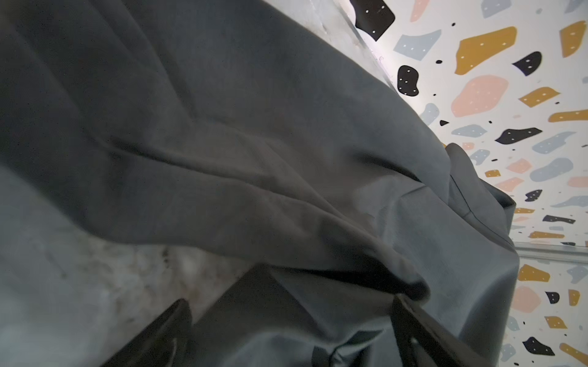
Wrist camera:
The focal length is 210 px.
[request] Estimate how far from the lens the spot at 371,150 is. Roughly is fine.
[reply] 16 cm
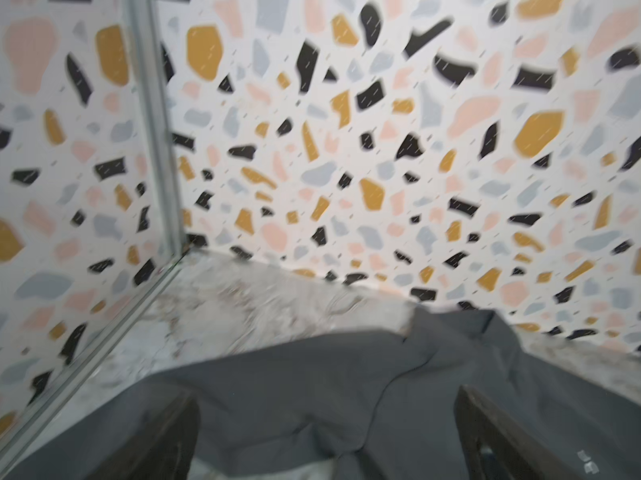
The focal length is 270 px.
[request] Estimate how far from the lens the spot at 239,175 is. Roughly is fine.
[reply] 49 cm
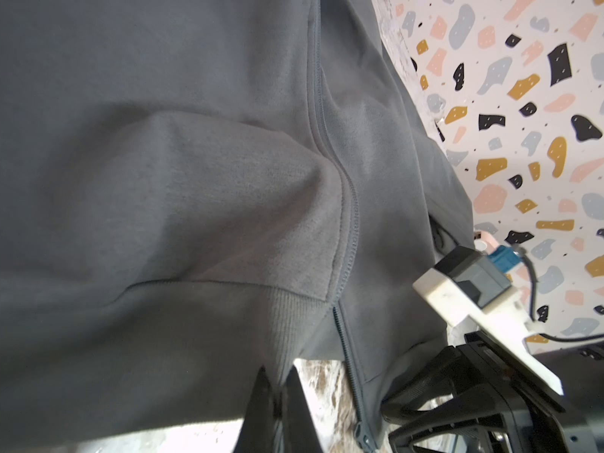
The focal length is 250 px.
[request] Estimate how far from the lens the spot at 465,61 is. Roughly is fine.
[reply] 54 cm
